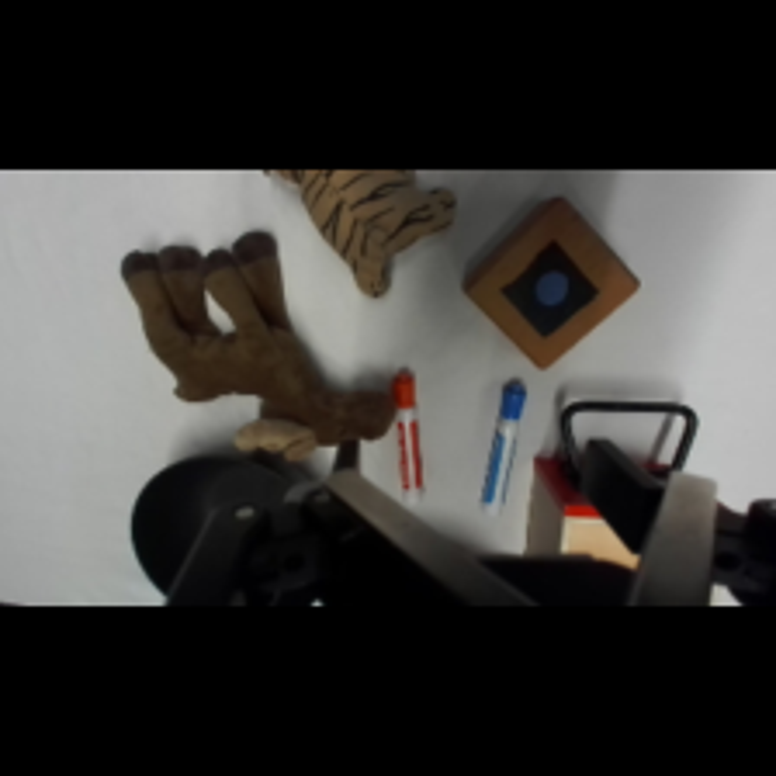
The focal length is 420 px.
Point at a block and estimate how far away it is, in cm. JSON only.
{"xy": [552, 278], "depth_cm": 29.6}
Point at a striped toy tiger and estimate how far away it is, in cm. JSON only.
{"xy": [368, 216], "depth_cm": 25.5}
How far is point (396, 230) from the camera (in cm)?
26.1
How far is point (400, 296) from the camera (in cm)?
34.5
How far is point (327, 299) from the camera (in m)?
0.351
